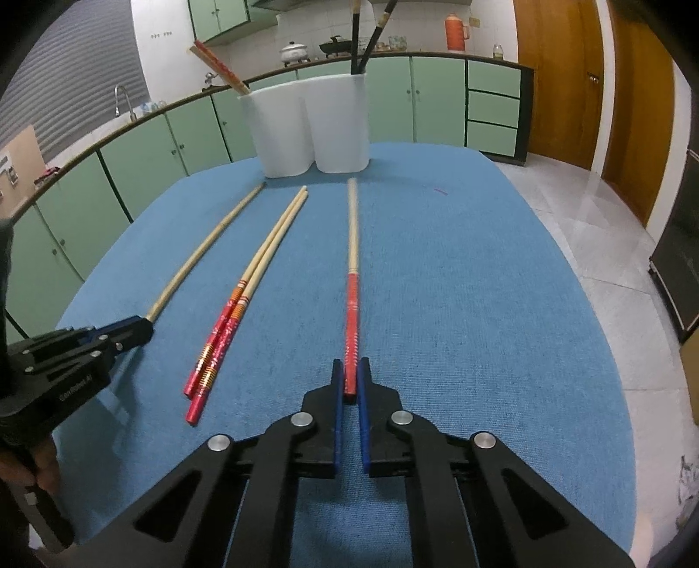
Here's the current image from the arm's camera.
**For my depth test, please say which of the surface at (155, 114) and the surface at (445, 319) is the farther object.**
surface at (155, 114)

**Do you see a red-handled chopstick anywhere? (yes/no)**
yes

**Is it the case that the surface at (478, 102) lies farther from the camera than the holder at (315, 131)? (yes/no)**
yes

**So how far away from us is the surface at (402, 219) in this picture? (Unit: cm)**
21.3

